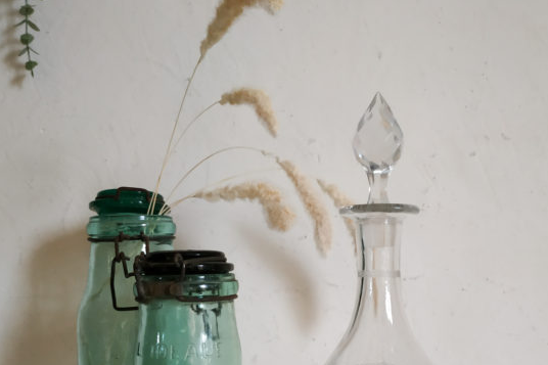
**Question:** narrower than 10 millimetres, the metal wire bail clasp at (124, 263)? Reply YES or NO.
**Answer:** NO

**Question:** Please work out how wide the pointed glass stopper at (377, 146) is. Answer in a sentence.
**Answer:** The span of the pointed glass stopper at (377, 146) from edge to edge is 35 millimetres.

**Question:** Pick the farther one: the pointed glass stopper at (377, 146) or the metal wire bail clasp at (124, 263). Answer in a sentence.
**Answer:** Of the pointed glass stopper at (377, 146) and the metal wire bail clasp at (124, 263), the one farther from the camera is the metal wire bail clasp.

**Question:** What is the true 3D distance from the pointed glass stopper at (377, 146) to the metal wire bail clasp at (124, 263)? Answer in a sentence.
**Answer:** The distance from the pointed glass stopper at (377, 146) to the metal wire bail clasp at (124, 263) is 251 millimetres.

